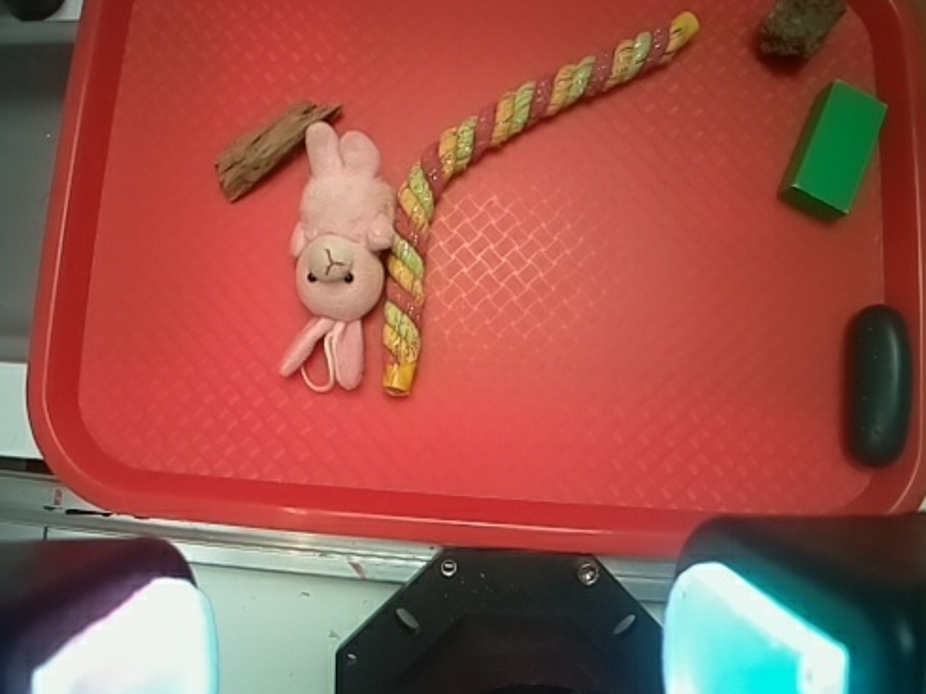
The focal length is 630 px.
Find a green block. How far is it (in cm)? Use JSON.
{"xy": [838, 148], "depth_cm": 27.7}
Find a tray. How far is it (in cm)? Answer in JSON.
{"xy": [636, 436], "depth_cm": 27.8}
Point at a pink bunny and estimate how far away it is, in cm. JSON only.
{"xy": [336, 249], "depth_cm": 25.7}
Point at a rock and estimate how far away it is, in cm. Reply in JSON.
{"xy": [802, 21], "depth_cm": 27.6}
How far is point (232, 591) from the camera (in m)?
0.279
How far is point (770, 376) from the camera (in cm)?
27.9
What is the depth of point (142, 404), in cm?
28.5
